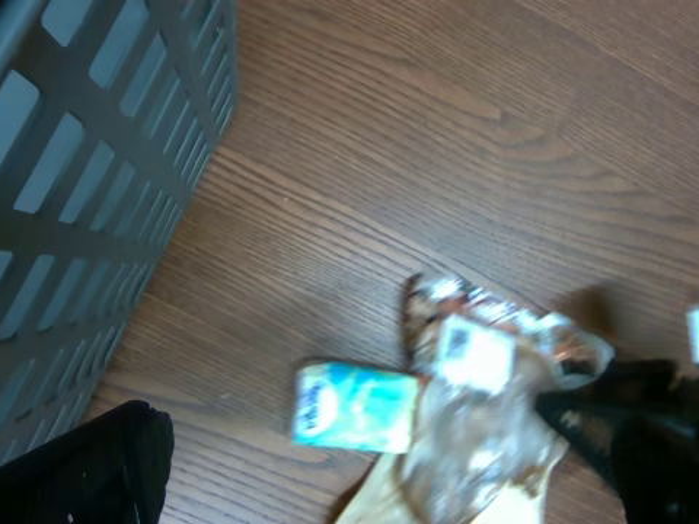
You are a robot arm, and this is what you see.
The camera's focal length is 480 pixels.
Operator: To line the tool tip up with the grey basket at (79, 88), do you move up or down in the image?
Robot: The answer is up.
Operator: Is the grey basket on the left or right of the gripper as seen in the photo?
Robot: That's left.
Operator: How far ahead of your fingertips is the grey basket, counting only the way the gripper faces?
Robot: I'd say 2.3 in.
